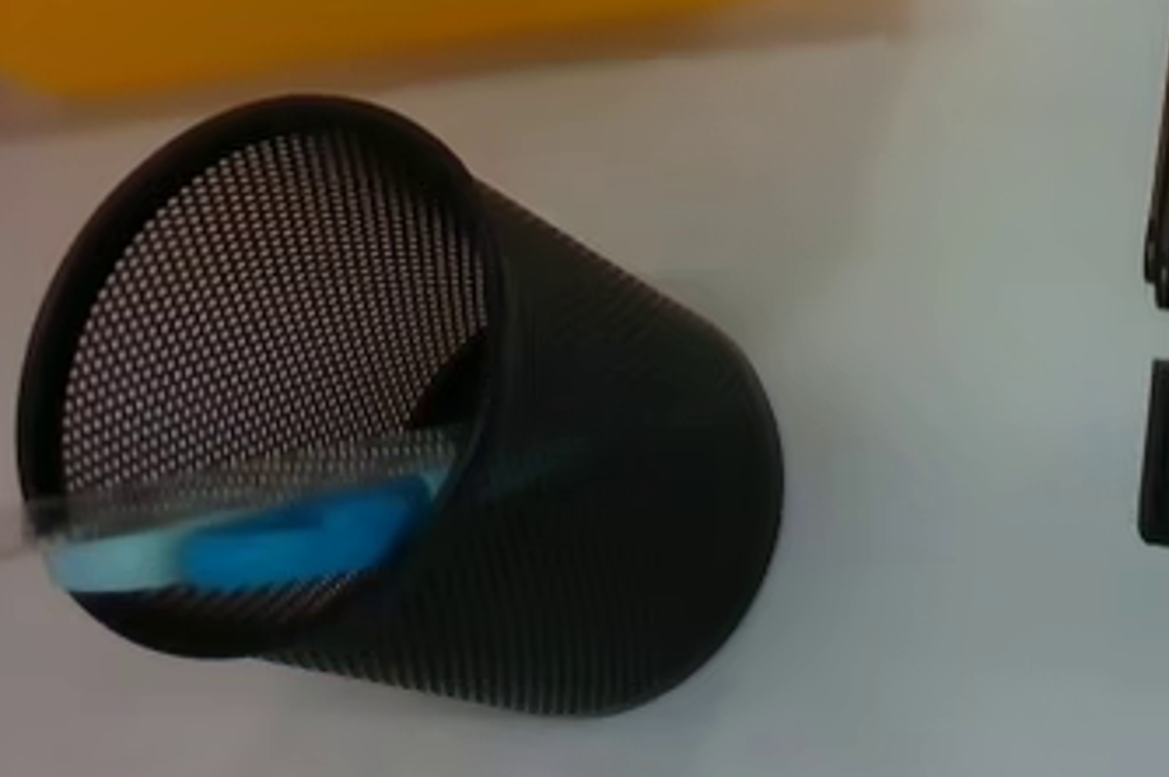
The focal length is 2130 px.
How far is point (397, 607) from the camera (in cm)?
29.3
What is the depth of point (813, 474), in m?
0.386
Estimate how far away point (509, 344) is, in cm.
29.7
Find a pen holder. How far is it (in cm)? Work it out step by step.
Pixel: (299, 285)
Edges: (32, 340), (778, 461)
Size in the image = sqrt((778 - 32)^2 + (461 - 340)^2) = 756 px
True size: about 12.6 cm
Distance from the camera = focal length * true size / size in the image = 2130 * 12.6 / 756 = 35.5 cm
